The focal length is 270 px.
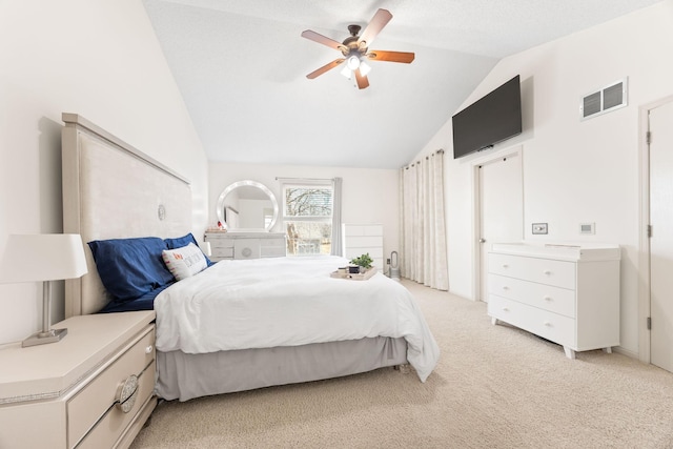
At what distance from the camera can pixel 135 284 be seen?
1.55m

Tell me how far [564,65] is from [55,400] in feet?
13.5

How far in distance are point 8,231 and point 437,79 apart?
404 centimetres

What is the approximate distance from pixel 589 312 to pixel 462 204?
2195 millimetres

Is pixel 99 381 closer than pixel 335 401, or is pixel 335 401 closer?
pixel 99 381

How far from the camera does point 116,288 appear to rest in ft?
4.91

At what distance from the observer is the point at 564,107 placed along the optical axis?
8.67 ft

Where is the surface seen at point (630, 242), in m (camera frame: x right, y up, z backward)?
(2.35, -0.14, -2.17)

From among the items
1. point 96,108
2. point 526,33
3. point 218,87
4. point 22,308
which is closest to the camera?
point 22,308

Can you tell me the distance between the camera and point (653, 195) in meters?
2.03

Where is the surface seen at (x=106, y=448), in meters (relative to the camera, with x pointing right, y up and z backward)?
(-0.89, -0.87, -1.05)

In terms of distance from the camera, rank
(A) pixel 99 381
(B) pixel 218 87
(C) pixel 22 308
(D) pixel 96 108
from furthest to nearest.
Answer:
(B) pixel 218 87
(D) pixel 96 108
(C) pixel 22 308
(A) pixel 99 381

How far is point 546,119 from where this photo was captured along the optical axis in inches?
111

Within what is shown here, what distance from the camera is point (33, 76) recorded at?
1267 mm

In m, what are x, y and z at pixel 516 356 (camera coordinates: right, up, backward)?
(1.45, -1.07, -2.19)

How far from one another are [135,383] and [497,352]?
2514 millimetres

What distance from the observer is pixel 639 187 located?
2100mm

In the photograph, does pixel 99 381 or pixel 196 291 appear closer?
pixel 99 381

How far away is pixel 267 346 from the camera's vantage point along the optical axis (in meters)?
1.63

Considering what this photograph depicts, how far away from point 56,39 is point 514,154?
4.03 m

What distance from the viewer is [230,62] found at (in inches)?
121

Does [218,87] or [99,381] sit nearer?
[99,381]

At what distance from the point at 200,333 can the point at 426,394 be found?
4.64ft
